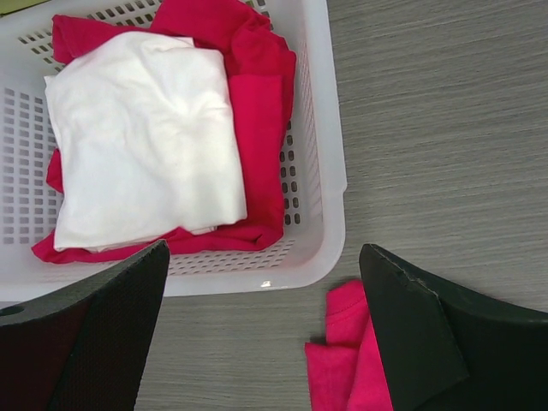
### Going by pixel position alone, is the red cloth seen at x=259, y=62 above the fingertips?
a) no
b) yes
b) yes

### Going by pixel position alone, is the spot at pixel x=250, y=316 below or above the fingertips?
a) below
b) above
a) below

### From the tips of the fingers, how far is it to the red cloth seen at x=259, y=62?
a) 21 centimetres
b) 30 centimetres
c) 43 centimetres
a) 21 centimetres

